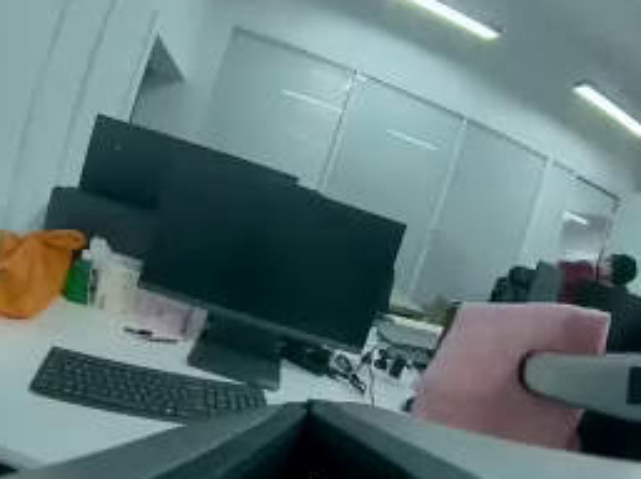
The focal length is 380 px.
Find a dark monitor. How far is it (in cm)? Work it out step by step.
Position in the image: (275, 258)
Edge pixels: (151, 249), (374, 312)
Size in pixels = sqrt((374 - 151)^2 + (312 - 249)^2) = 232 px
Actual size ≈ 52.2 cm
Depth = focal length * actual size / size in pixels = 380 * 52.2 / 232 = 85.5 cm
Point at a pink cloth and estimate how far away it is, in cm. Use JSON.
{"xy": [470, 387], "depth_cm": 20.5}
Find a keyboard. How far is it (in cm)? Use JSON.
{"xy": [76, 377], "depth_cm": 55.2}
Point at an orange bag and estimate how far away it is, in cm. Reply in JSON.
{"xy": [26, 275], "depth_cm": 66.5}
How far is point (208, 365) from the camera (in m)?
0.788
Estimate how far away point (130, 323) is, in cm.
84.8
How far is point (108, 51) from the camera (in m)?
1.444
